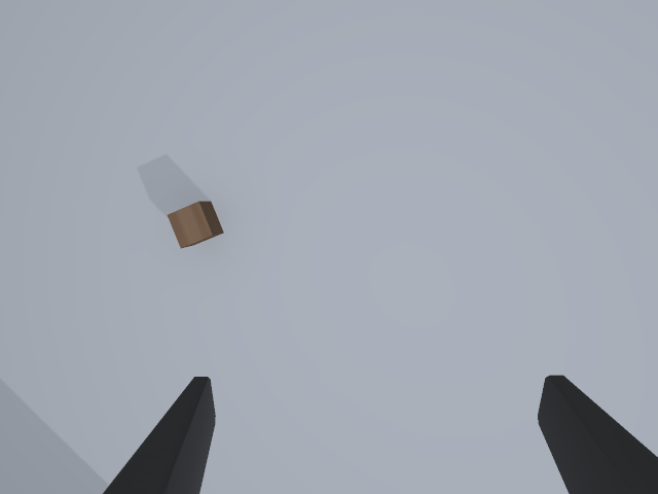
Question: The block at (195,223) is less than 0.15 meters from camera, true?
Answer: no

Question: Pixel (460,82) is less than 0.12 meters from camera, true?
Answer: no

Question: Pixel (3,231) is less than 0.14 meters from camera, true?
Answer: no

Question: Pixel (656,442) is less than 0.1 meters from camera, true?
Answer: no

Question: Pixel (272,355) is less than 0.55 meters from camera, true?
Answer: yes

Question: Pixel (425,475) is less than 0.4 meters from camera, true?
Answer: yes

